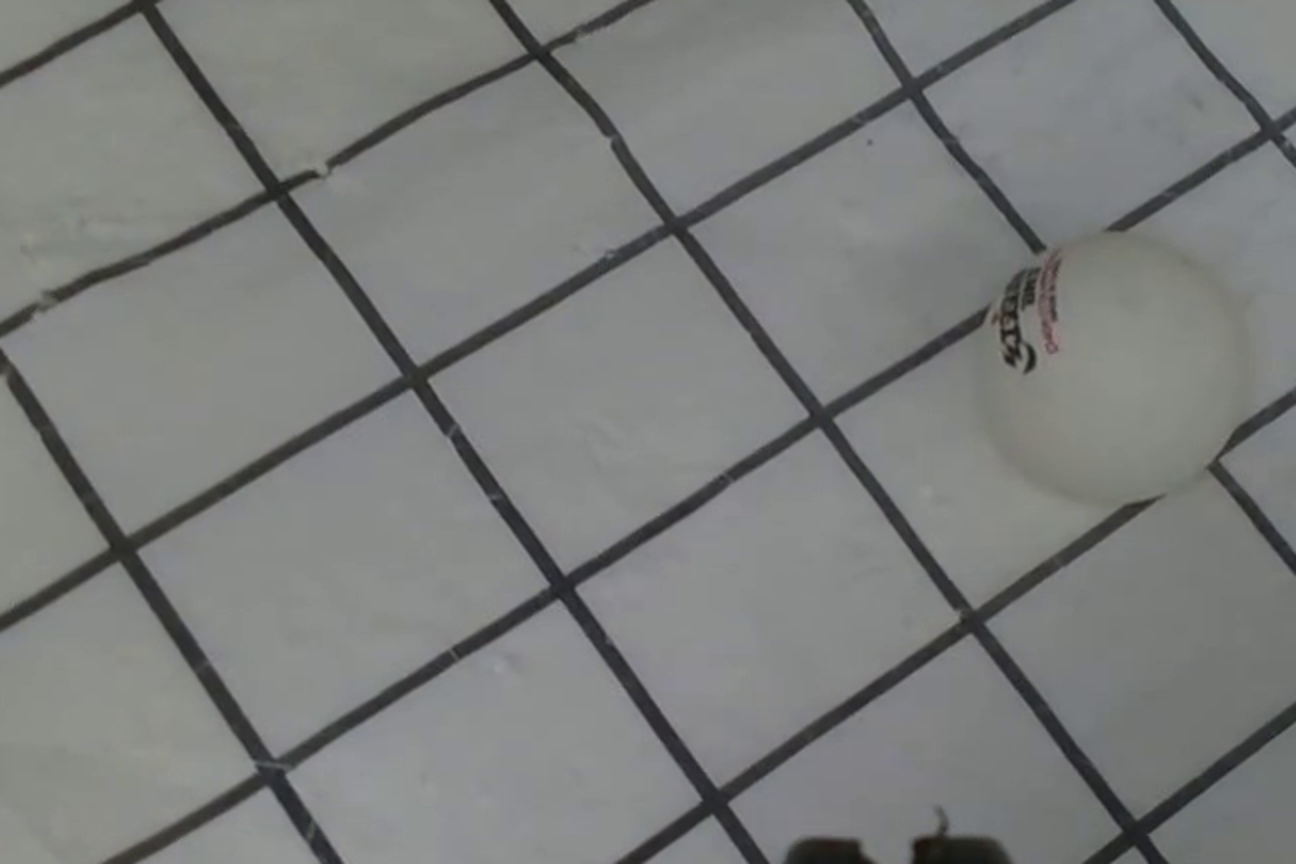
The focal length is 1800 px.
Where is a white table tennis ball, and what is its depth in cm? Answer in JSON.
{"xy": [1115, 367], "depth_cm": 25.0}
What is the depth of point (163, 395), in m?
0.27
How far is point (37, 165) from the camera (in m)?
0.28
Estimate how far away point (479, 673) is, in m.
0.26
